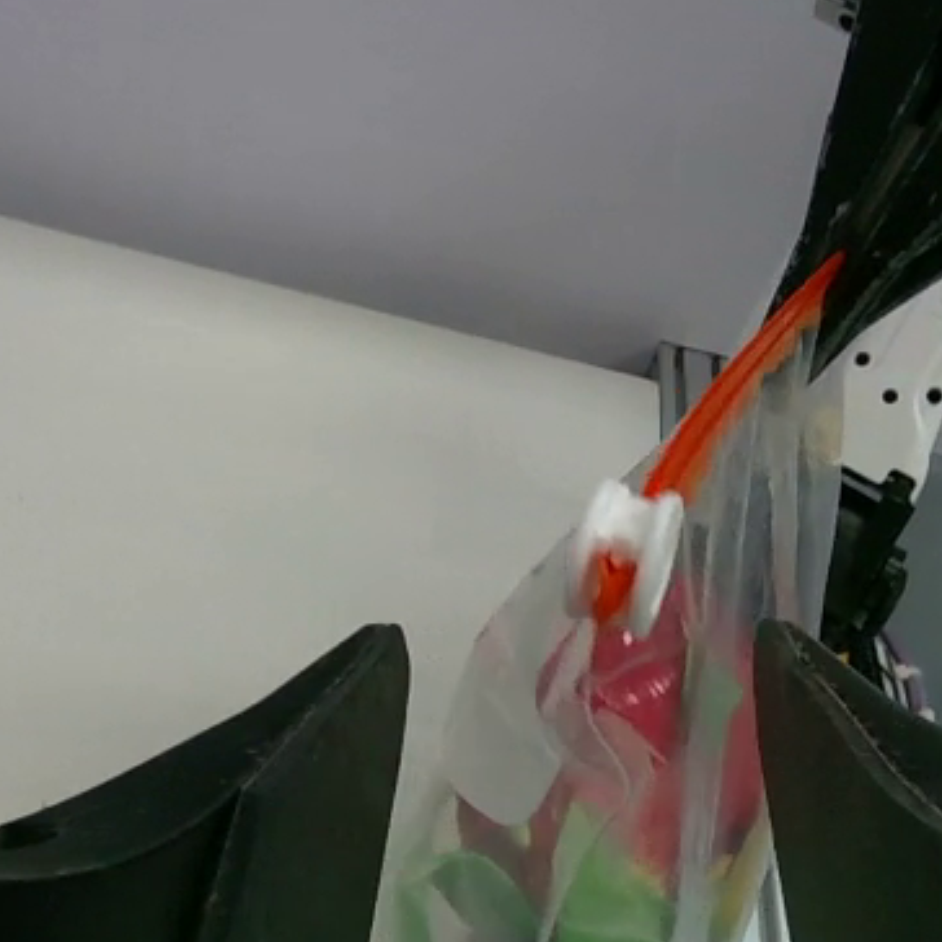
The orange zip strip lies ahead of the gripper tips, along the gripper axis, by 3.6 centimetres.
I need to move sideways to line up with the orange zip strip, and the move is 2.2 centimetres right.
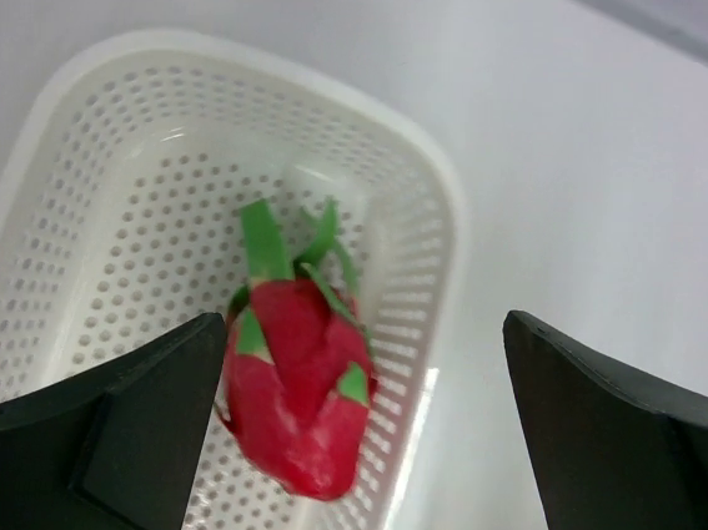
The white perforated basket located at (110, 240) lies ahead of the gripper tips, along the gripper axis, by 13.0 centimetres.
I need to move sideways to line up with the white perforated basket, and the move is 16.4 centimetres left.
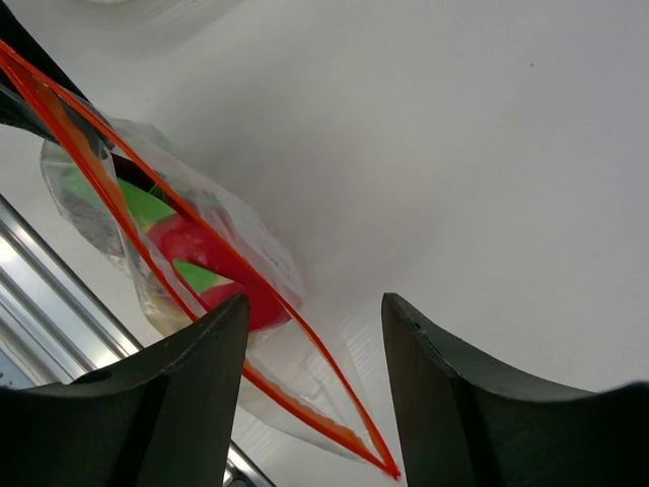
The orange zip strip lies ahead of the gripper tips, along the gripper axis, by 2.8 centimetres.
I need to move sideways to line up with the bag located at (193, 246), and the move is 7.6 centimetres left.
